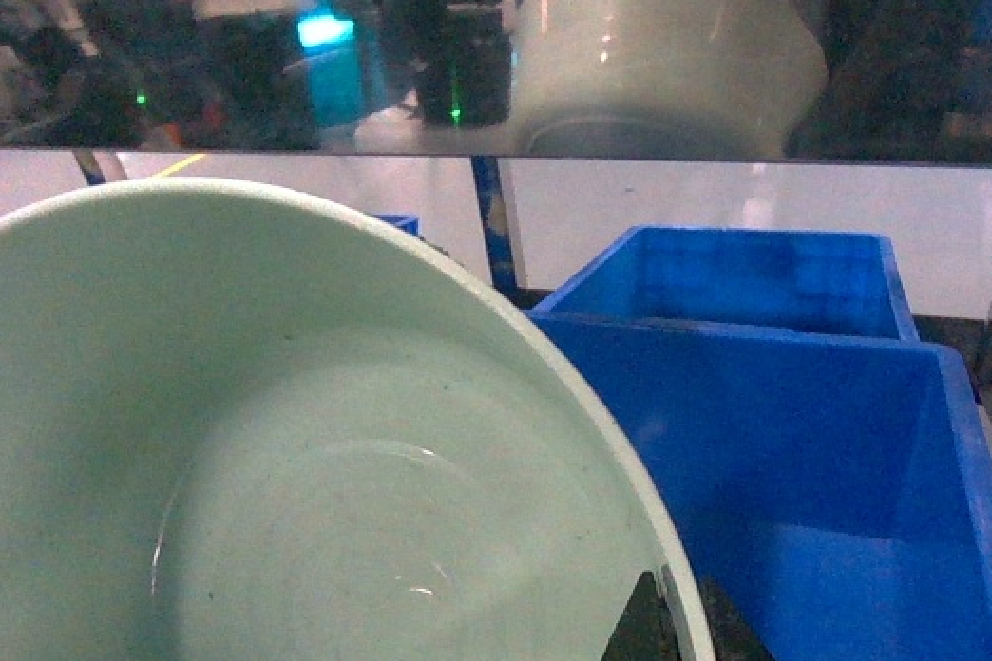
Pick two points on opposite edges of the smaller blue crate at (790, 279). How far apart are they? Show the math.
Physical size ≈ 32.1 cm
Edges: (589, 264), (902, 288)
Apparent size = sqrt((902 - 589)^2 + (288 - 264)^2) = 314 px
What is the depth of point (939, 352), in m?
0.529
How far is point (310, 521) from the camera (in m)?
0.121
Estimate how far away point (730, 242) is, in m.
0.970
